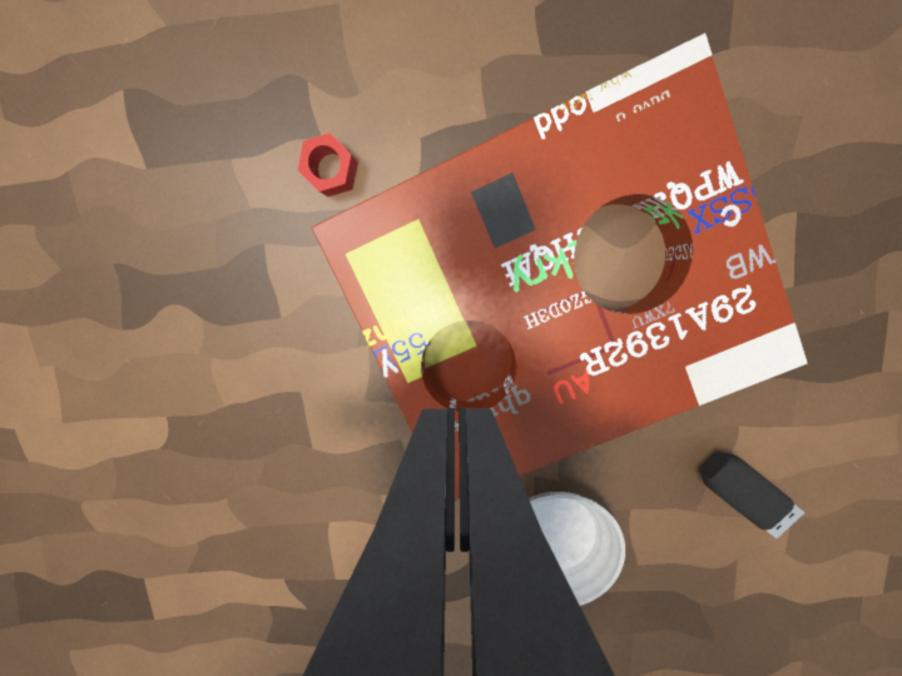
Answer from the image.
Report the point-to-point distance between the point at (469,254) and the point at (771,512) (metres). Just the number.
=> 0.170
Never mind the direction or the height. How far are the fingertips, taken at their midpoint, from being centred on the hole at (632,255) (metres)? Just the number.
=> 0.078
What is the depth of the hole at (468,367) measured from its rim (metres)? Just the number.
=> 0.014
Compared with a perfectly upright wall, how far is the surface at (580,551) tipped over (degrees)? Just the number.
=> 89
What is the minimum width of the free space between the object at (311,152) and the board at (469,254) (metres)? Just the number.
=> 0.011
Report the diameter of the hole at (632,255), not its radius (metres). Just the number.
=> 0.044
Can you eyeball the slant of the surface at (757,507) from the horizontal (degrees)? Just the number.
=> 2
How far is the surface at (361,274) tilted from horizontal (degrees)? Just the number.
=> 0
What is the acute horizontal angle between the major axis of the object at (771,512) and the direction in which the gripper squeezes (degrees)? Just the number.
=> 38
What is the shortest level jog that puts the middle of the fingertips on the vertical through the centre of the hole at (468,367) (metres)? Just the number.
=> 0.004
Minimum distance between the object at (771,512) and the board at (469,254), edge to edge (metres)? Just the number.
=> 0.033
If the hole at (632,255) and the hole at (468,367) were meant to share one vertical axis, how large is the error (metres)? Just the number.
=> 0.075
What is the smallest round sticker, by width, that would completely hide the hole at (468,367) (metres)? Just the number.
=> 0.038
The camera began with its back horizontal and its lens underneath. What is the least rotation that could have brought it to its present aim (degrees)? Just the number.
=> 10
